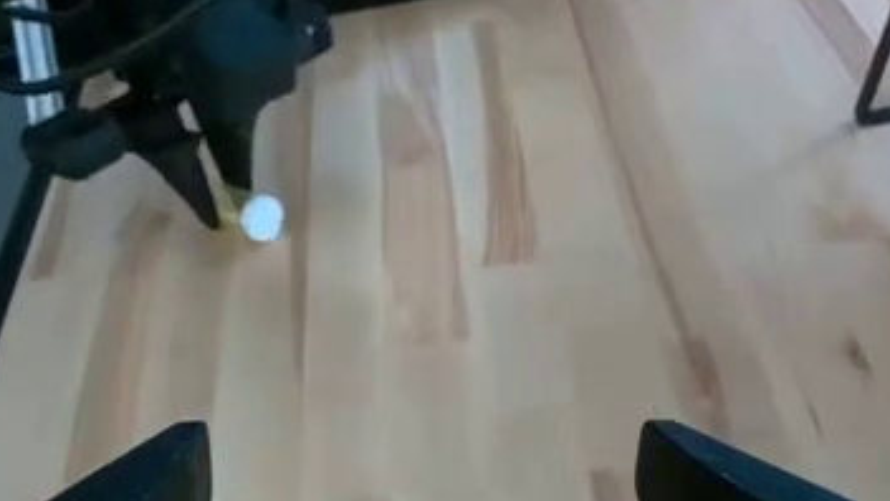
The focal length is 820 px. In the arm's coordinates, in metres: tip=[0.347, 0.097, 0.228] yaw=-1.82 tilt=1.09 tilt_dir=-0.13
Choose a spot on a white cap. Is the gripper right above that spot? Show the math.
White cap: pixel (261, 218)
Going straight down, the gripper lands: below the picture
Gap right in the picture: about -0.124 m
Gap up in the picture: about 0.312 m
Picture right, in the arm's axes = (cos(yaw), sin(yaw)) = (cos(-1.82), sin(-1.82)) = (-0.247, -0.969)
Picture up, in the arm's axes = (-sin(yaw), cos(yaw)) = (0.969, -0.247)
Move = gap right * picture right + gap up * picture up = -0.124 * (-0.247, -0.969) + 0.312 * (0.969, -0.247) = (0.333, 0.043) m
Target = tip + move = (0.347, 0.097) + (0.333, 0.043) = (0.680, 0.140) m
Distance to move = sqrt(0.333^2 + 0.043^2) = 0.336 m
Lined up (within 0.02 m)? 0.336 >= 0.02, so no
